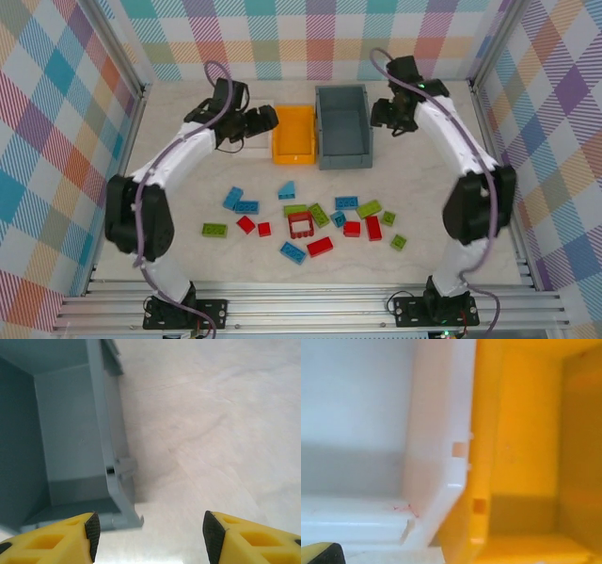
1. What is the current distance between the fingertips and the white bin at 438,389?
roughly 3.6 inches
